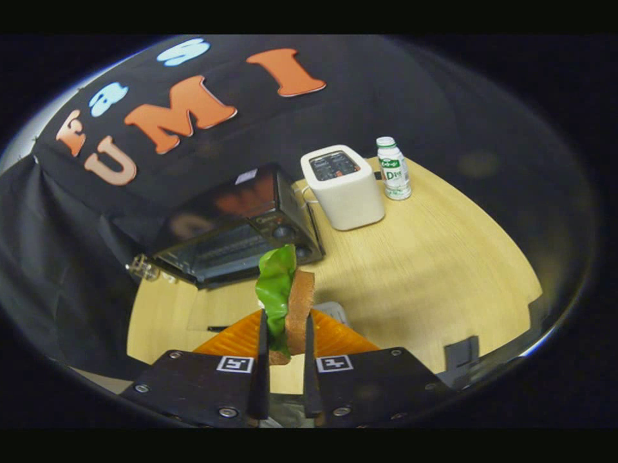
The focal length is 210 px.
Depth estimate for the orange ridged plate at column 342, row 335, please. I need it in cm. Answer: About 10.4 centimetres
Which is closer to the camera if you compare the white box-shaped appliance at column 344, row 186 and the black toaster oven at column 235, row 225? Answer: The black toaster oven
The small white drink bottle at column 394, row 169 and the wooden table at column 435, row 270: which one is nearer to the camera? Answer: The wooden table
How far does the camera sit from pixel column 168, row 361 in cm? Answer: About 5.7 centimetres
